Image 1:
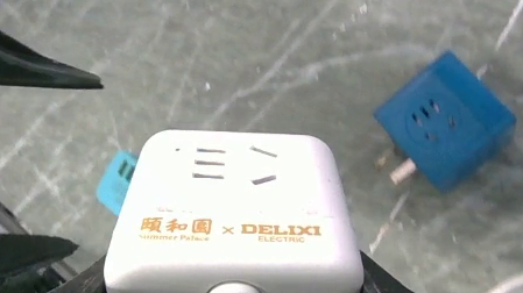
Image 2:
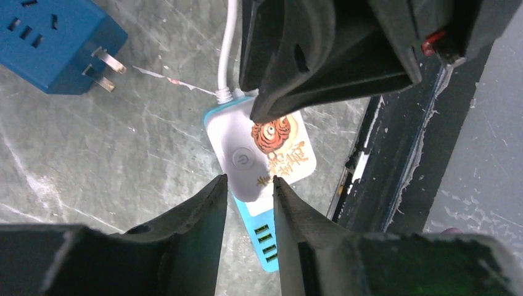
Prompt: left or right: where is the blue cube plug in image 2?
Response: left

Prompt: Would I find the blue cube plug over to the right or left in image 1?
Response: right

